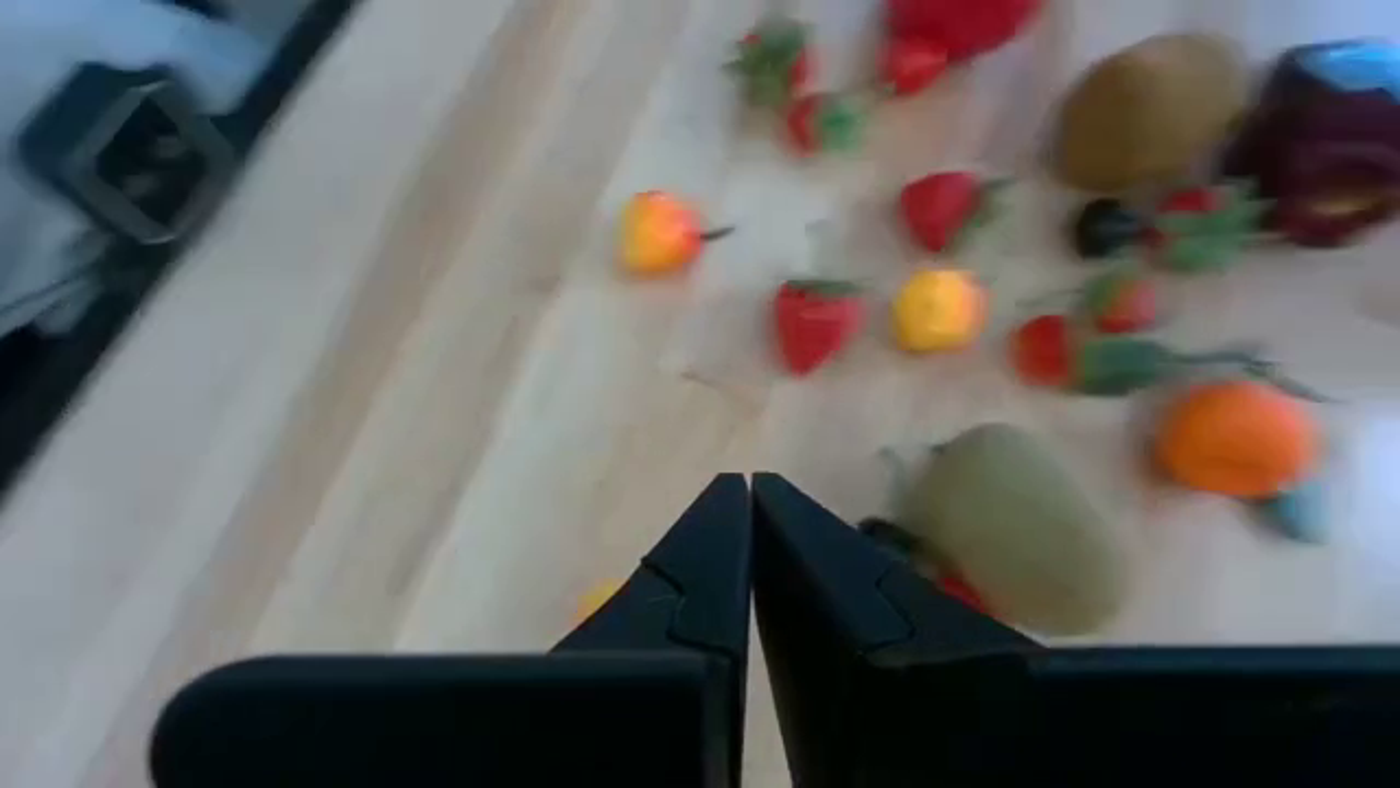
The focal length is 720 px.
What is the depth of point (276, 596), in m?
0.229
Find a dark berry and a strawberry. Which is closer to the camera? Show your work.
Dark berry: pixel (1110, 226), depth ≈ 28.1 cm
Strawberry: pixel (819, 316), depth ≈ 25.3 cm
Compare the depths: 25.3 < 28.1
Closer to the camera: strawberry
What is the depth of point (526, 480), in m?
0.249
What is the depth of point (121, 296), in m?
0.261
